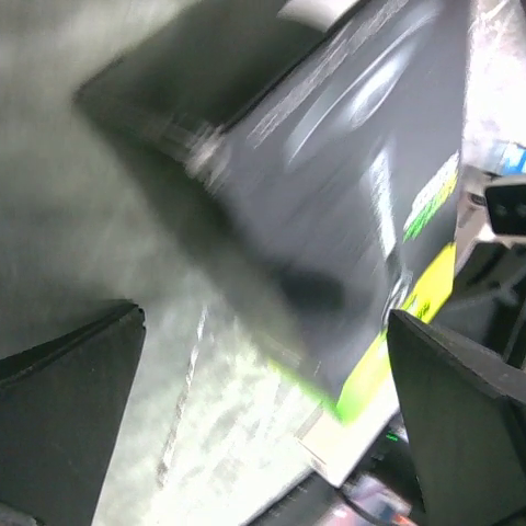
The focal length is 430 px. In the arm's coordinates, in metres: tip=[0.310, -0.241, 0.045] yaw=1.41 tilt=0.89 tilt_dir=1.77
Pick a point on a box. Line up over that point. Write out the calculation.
Box: pixel (347, 186)
Spot straight below the gripper: (263, 316)
Gap right in the image ≈ 0.007 m
Gap up in the image ≈ 0.054 m
Image right, in the arm's axes = (cos(yaw), sin(yaw)) = (cos(1.41), sin(1.41)) = (0.160, 0.987)
Image up, in the arm's axes = (-sin(yaw), cos(yaw)) = (-0.987, 0.160)
Move = gap right · image right + gap up · image up = 0.007 · (0.160, 0.987) + 0.054 · (-0.987, 0.160) = (-0.052, 0.016) m
Goal = tip + move = (0.310, -0.241) + (-0.052, 0.016) = (0.258, -0.225) m
Length of the move = √((-0.052)² + 0.016²) = 0.054 m
Lined up to begin with (within 0.02 m)? 0.054 ≥ 0.02, so no
